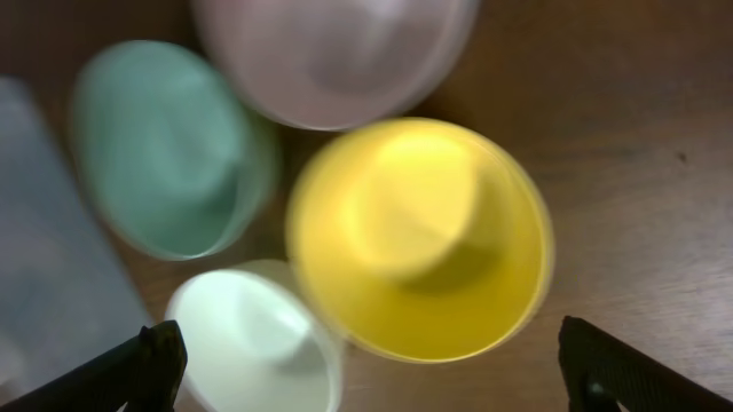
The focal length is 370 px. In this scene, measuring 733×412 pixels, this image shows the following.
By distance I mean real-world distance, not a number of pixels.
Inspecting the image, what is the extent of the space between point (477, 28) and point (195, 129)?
0.186 meters

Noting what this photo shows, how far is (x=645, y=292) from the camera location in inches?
7.34

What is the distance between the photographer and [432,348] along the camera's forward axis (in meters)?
0.186

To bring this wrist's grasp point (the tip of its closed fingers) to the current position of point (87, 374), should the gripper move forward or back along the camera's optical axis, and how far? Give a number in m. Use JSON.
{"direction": "back", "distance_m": 0.026}

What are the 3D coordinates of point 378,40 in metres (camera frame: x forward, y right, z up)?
(0.197, 0.008, 0.087)

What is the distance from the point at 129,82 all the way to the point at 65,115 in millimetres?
93

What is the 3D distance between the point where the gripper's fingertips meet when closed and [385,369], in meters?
0.175

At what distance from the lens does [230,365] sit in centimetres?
27.0

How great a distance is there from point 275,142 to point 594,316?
208mm

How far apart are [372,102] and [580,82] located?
10.2 centimetres

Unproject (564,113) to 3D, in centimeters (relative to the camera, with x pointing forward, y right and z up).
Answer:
(17.8, 9.7, 4.4)

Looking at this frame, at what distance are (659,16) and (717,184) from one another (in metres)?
0.079

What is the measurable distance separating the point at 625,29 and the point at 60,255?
17.57 inches

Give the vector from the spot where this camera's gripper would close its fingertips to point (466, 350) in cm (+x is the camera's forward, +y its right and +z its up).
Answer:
(8.0, 4.9, -3.4)

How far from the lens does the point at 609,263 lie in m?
0.188

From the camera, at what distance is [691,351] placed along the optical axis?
18.7cm

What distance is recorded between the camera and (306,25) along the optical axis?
20.7cm

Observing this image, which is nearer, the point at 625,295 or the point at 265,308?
the point at 625,295

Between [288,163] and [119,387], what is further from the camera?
[288,163]

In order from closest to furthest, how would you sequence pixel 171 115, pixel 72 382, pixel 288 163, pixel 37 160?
pixel 72 382 → pixel 288 163 → pixel 171 115 → pixel 37 160

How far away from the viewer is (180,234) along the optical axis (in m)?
0.241

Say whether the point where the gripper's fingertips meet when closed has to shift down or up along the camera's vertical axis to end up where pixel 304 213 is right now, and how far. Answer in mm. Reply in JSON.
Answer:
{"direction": "up", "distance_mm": 30}

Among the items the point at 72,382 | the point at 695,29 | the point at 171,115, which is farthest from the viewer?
the point at 171,115

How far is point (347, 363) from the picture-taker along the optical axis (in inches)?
10.24

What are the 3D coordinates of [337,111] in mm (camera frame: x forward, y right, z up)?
(214, -15, 54)

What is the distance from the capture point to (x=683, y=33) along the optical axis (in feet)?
0.512

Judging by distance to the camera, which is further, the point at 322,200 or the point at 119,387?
the point at 322,200
